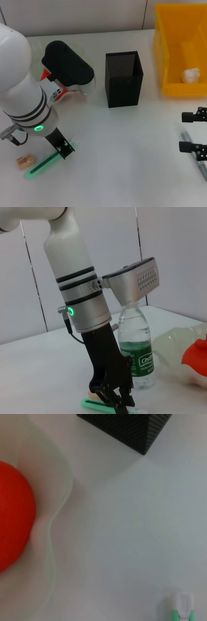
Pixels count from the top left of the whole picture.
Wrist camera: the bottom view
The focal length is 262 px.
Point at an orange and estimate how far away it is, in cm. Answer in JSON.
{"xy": [4, 515], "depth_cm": 16.8}
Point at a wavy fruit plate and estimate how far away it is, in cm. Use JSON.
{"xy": [42, 528], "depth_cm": 16.1}
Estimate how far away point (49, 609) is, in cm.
20.2
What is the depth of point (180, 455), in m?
0.221
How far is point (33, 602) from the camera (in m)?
0.162
